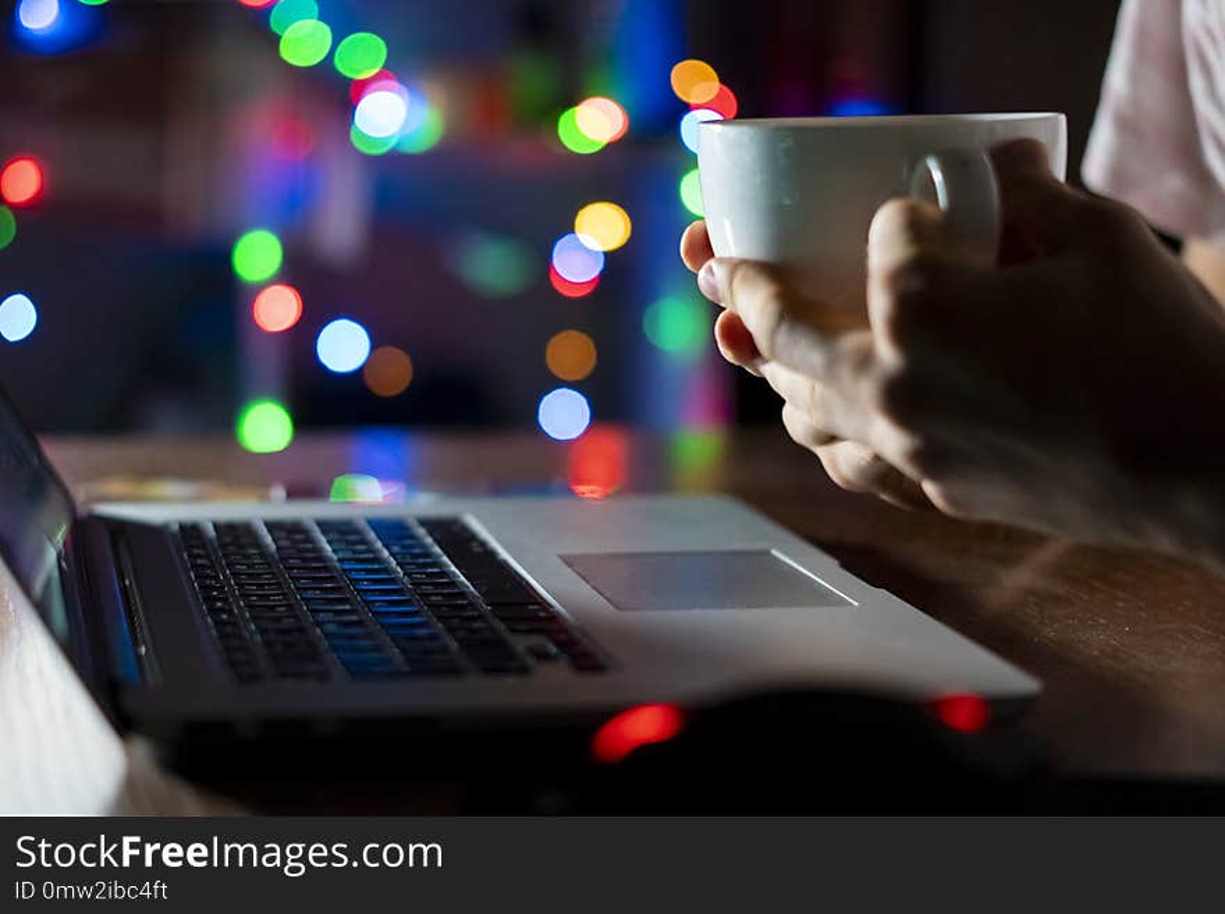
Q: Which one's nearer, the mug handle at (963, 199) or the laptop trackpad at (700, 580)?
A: The mug handle.
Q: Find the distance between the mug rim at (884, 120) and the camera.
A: 30.3 inches.
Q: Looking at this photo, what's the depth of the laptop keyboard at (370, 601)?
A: 32.3 inches.
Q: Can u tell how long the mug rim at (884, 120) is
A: 4.2 inches.
